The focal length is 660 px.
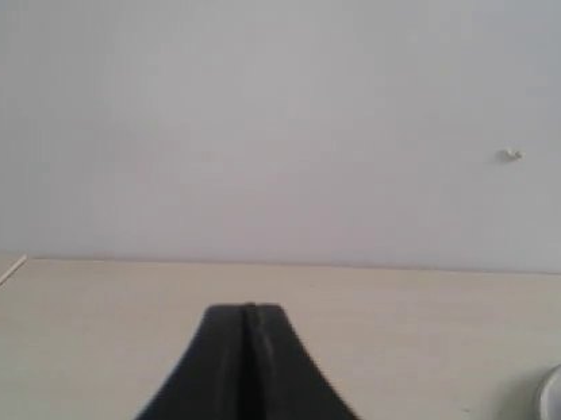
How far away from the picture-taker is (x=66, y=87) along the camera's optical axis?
0.67 metres

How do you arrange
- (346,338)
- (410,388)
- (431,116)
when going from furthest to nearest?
(431,116) → (346,338) → (410,388)

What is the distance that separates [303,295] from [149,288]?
159mm

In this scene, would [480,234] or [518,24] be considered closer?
[518,24]

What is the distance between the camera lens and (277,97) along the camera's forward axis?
25.90 inches

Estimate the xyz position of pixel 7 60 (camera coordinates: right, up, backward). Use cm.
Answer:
(-27.9, 15.3, -66.2)

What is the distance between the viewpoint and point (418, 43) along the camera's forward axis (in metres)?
0.63

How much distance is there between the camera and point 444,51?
24.74 inches

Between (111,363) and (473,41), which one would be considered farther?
(473,41)

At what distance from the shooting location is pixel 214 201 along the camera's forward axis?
711 millimetres

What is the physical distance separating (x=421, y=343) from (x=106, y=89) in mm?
389

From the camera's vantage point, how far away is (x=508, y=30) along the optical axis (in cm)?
61.6

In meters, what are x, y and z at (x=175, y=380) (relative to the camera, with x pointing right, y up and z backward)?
(-0.014, -0.023, -0.089)

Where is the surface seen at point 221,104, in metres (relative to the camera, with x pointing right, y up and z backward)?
(-0.060, 0.107, -0.665)

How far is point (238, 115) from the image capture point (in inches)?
26.33

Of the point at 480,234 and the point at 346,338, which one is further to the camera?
the point at 480,234

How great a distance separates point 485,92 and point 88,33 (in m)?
0.39

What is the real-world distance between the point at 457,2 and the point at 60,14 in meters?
0.38

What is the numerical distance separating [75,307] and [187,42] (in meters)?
0.28

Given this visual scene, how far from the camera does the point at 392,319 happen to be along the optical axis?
624 millimetres

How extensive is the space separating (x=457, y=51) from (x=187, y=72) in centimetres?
25.9

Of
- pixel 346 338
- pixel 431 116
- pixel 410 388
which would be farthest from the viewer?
pixel 431 116

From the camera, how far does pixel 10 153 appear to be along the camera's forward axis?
2.315 feet
